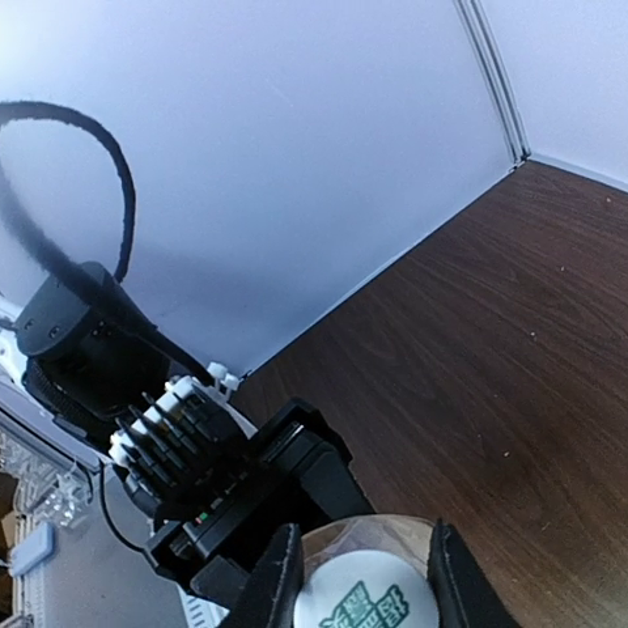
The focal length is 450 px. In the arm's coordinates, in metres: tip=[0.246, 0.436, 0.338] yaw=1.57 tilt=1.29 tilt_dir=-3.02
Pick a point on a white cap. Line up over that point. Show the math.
White cap: at (365, 588)
Going straight down, the gripper lands: below the picture
Error right in the picture ≈ 0.005 m
Error up in the picture ≈ -0.013 m (measured parallel to the ground, though from here the point appears above the landing spot)
Picture right, in the arm's axes = (cos(yaw), sin(yaw)) = (cos(1.57), sin(1.57)) = (0.001, 1.000)
Picture up, in the arm's axes = (-sin(yaw), cos(yaw)) = (-1.000, 0.001)
Move = error right · picture right + error up · picture up = 0.005 · (0.001, 1.000) + (-0.013) · (-1.000, 0.001) = (0.013, 0.005) m
Target = tip + move = (0.246, 0.436) + (0.013, 0.005) = (0.259, 0.441) m
Length of the move = √(0.013² + 0.005²) = 0.014 m
Lined up before moving (within 0.02 m)? 0.014 < 0.02, so yes
